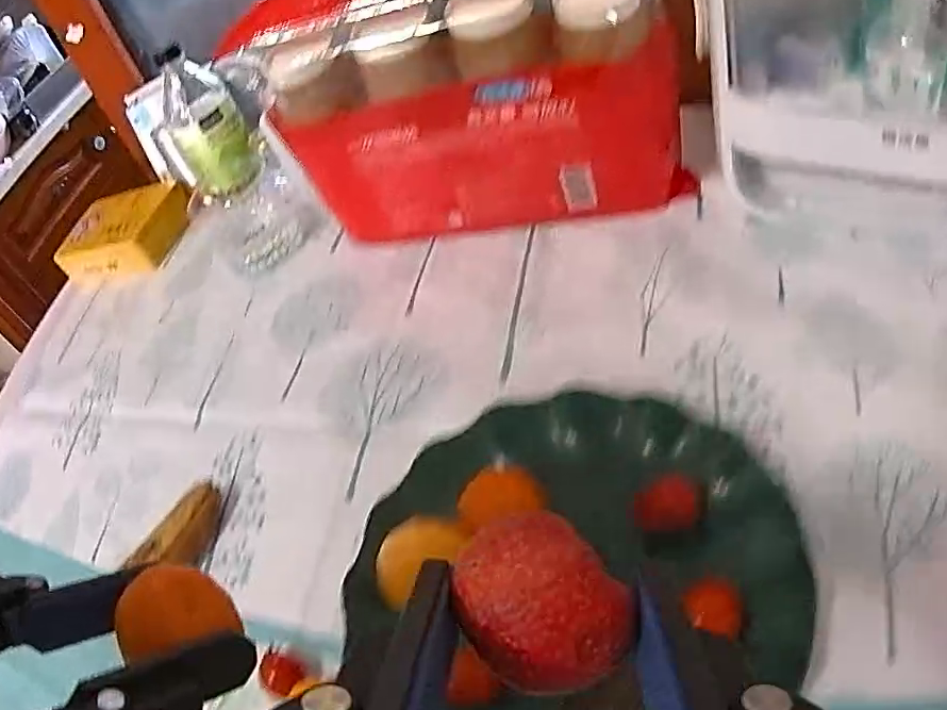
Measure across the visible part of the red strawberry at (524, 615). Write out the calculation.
Actual size ~ 2.8 cm
Edge pixels: (477, 657), (597, 552)
Apparent size = sqrt((597 - 477)**2 + (657 - 552)**2) = 159 px
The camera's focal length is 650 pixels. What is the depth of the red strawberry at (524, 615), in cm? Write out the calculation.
Distance from the camera = focal length * actual size / apparent size = 650 * 2.8 / 159 = 11.4 cm
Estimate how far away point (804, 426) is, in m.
0.358
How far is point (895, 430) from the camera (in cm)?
34.2
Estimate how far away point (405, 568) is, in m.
0.303
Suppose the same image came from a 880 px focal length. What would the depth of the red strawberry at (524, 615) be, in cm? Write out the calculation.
Distance from the camera = focal length * actual size / apparent size = 880 * 2.8 / 159 = 15.5 cm
